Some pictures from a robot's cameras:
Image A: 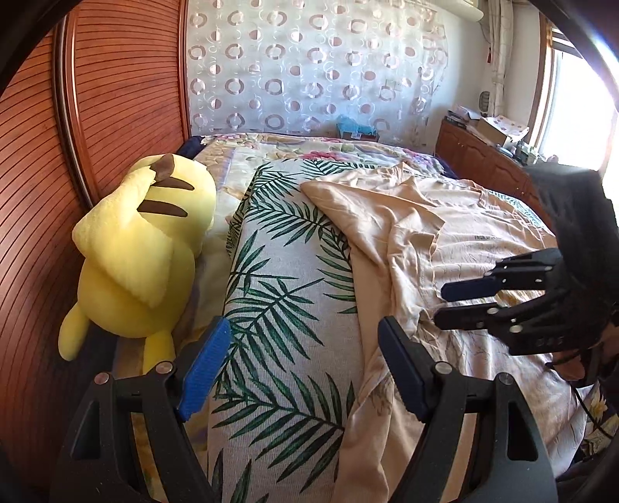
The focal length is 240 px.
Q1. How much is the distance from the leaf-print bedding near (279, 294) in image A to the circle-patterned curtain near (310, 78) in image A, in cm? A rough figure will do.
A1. approx. 194cm

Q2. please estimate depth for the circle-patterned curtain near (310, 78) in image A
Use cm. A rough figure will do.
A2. approx. 147cm

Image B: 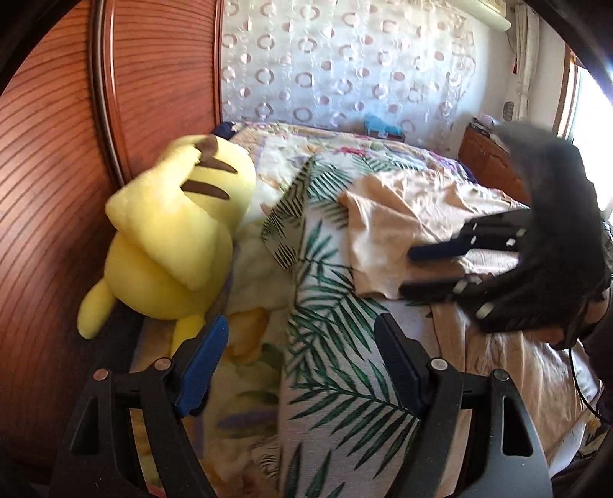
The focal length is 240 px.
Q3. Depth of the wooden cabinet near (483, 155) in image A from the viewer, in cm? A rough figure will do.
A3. approx. 132cm

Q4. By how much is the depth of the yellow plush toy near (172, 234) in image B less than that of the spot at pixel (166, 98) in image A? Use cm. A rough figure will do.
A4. 38cm

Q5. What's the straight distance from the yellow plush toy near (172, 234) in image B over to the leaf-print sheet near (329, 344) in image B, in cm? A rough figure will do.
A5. approx. 23cm

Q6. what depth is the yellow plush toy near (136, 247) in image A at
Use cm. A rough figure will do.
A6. approx. 26cm

